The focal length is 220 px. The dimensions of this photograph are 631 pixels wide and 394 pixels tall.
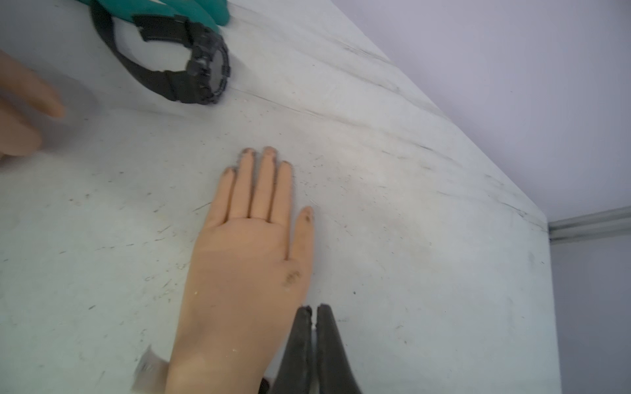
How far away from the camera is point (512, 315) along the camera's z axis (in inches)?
12.01

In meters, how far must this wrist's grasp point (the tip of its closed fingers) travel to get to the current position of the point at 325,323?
0.017

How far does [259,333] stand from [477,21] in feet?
1.542

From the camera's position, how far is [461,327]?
0.856 ft

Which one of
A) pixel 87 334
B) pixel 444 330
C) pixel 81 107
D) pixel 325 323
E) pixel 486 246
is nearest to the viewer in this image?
pixel 325 323

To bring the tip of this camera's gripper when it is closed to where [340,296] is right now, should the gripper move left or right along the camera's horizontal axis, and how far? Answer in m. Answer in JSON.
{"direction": "right", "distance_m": 0.027}

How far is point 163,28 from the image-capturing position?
213 mm

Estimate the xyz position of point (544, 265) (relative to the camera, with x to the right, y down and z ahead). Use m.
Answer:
(0.404, 0.119, 0.382)

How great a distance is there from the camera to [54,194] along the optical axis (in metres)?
0.151

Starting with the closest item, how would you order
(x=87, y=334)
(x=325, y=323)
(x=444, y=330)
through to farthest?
(x=325, y=323) → (x=87, y=334) → (x=444, y=330)

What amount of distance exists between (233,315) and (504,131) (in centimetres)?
52.0

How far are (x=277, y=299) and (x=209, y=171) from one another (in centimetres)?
12.3

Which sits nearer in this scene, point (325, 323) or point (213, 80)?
point (325, 323)

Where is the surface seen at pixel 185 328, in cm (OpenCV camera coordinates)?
(-7.1, 7.1, 12.4)

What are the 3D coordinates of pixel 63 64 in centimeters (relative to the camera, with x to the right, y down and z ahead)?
(-20.4, -9.8, 18.0)

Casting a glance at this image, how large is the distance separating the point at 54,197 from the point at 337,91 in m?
0.297

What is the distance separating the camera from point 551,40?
0.309 m

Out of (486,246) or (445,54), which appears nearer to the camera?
(486,246)

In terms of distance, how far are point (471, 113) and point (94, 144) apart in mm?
539

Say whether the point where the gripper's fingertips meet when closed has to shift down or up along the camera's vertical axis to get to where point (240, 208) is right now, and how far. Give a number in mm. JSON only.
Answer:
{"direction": "up", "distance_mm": 38}

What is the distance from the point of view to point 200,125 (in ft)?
0.695

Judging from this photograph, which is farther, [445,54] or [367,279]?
[445,54]

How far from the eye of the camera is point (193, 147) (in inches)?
7.94

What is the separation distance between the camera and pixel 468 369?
0.801 feet

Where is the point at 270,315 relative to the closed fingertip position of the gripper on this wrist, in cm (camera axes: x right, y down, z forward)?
(-2.6, 2.1, 4.3)

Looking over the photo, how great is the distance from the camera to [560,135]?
1.222ft

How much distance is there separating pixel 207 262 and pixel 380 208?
19.9cm
